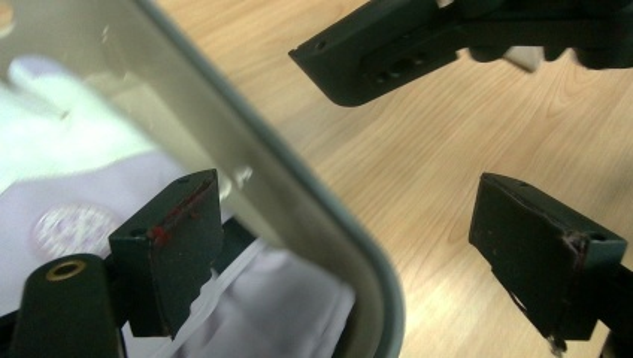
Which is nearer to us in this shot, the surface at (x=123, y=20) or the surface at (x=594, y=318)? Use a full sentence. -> The nearer to the camera, of the surface at (x=123, y=20) and the surface at (x=594, y=318), is the surface at (x=594, y=318).
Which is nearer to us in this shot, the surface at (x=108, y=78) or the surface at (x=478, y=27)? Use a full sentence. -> The nearer to the camera, of the surface at (x=108, y=78) and the surface at (x=478, y=27), is the surface at (x=478, y=27).
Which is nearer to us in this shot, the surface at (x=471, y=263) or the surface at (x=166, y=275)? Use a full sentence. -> The nearer to the camera, of the surface at (x=471, y=263) and the surface at (x=166, y=275), is the surface at (x=166, y=275).
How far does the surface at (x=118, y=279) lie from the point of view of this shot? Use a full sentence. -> Measured from the camera, the surface at (x=118, y=279) is 0.062 m away.
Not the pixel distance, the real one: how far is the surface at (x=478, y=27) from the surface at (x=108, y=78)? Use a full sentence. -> The segment joining the surface at (x=478, y=27) and the surface at (x=108, y=78) has a length of 0.254 m.
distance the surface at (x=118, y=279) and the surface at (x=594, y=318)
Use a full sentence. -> The vector from the surface at (x=118, y=279) to the surface at (x=594, y=318) has a length of 0.095 m.
